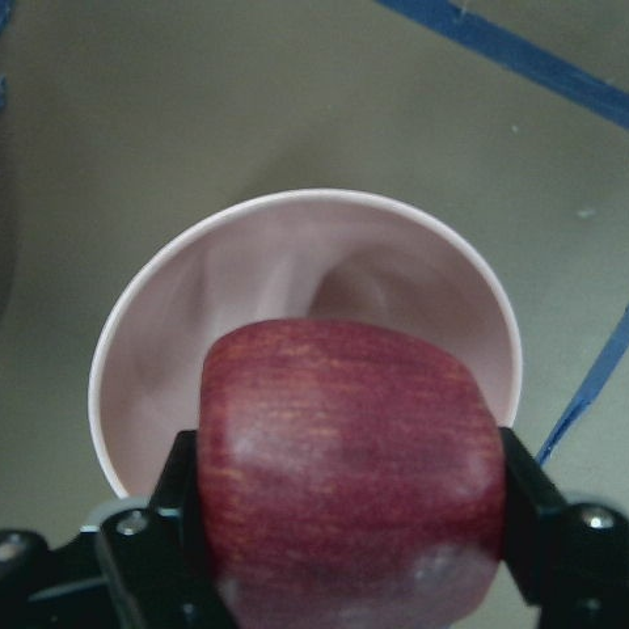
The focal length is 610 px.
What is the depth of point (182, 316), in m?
0.206
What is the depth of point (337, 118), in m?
0.195
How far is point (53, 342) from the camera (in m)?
0.209
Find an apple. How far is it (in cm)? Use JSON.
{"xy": [350, 455], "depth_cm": 11.9}
